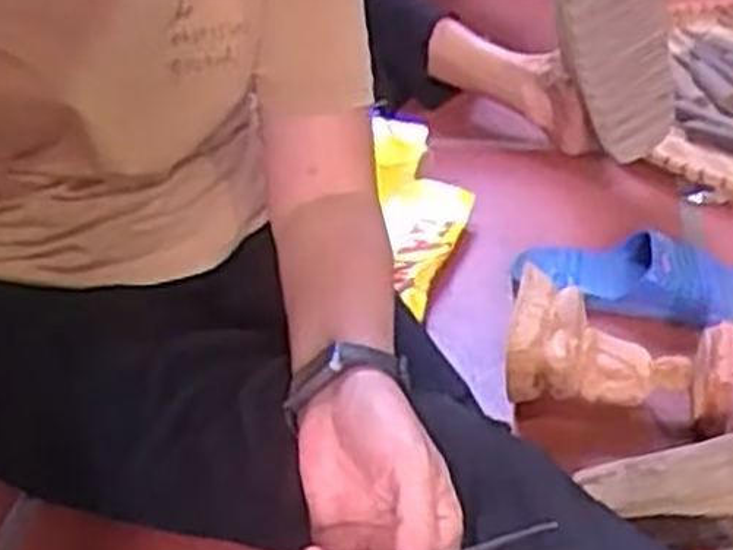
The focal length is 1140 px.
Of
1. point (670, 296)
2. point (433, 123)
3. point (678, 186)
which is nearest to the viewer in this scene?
point (670, 296)

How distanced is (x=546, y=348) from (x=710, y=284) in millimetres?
203

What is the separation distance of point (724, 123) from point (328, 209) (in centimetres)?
60.3

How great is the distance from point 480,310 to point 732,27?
2.123ft

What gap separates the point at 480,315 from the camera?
3.297ft

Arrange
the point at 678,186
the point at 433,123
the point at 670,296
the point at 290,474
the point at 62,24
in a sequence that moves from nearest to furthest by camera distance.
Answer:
the point at 290,474 → the point at 62,24 → the point at 670,296 → the point at 678,186 → the point at 433,123

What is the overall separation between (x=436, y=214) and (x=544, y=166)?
0.203 m

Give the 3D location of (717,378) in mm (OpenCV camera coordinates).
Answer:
(258, 75, 814)

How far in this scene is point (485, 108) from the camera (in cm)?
124.3

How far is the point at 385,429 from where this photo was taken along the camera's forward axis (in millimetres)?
540

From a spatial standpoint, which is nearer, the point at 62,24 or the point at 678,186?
the point at 62,24

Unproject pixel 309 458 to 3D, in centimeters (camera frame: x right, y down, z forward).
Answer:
(-2.8, 9.1, 56.6)

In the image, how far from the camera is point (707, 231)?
1.107 metres

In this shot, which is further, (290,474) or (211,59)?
(211,59)

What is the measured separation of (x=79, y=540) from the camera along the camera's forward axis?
2.635ft

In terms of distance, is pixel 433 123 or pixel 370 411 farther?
pixel 433 123

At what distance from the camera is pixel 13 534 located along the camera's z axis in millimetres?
807

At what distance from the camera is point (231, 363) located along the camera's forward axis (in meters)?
0.673

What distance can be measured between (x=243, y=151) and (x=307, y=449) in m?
0.340

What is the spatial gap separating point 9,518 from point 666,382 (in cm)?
48.9

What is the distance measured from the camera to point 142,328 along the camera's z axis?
2.355 ft

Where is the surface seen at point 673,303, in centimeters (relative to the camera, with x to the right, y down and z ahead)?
(26.1, 2.4, 95.1)

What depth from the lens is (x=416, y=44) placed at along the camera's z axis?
1251 millimetres
